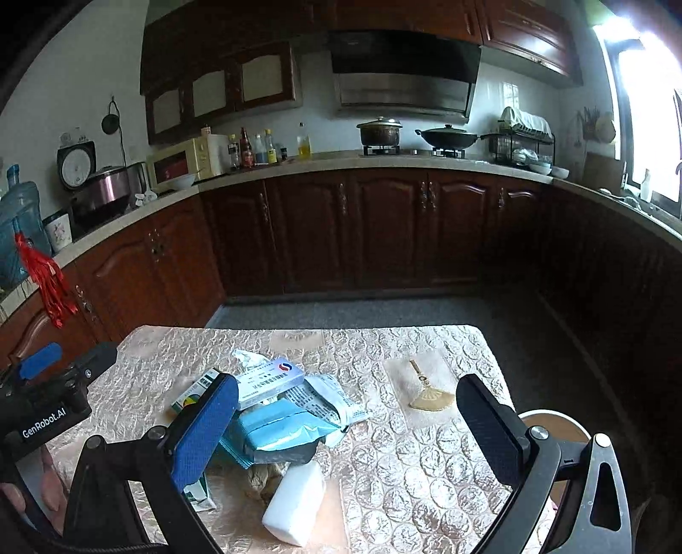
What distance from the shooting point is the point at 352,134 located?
4.785ft

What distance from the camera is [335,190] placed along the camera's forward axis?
3.887 ft

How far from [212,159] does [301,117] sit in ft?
2.081

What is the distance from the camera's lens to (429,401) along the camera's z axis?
1.140ft

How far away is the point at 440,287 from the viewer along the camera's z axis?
146.8 centimetres

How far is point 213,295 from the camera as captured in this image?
136.0cm

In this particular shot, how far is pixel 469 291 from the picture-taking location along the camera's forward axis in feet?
4.846

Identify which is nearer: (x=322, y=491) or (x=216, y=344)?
(x=322, y=491)

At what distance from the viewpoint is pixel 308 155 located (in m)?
1.387

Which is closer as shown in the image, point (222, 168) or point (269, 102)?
point (269, 102)

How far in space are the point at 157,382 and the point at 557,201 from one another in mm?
1845

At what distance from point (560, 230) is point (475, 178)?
602 mm

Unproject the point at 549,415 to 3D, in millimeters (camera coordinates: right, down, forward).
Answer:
(392, 211, 348)

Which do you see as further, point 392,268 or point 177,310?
point 392,268

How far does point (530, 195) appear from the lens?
112.6 centimetres

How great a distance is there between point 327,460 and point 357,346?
0.215m

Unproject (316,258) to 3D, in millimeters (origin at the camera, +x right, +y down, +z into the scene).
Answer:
(-135, -240, 1381)

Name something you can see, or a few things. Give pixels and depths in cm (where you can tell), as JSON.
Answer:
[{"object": "round white bin", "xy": [554, 426]}, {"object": "small tan fan-shaped ornament", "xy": [431, 399], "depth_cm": 35.0}, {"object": "blue packet", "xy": [281, 431], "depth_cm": 22.5}, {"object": "white block", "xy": [294, 507], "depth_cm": 18.4}]
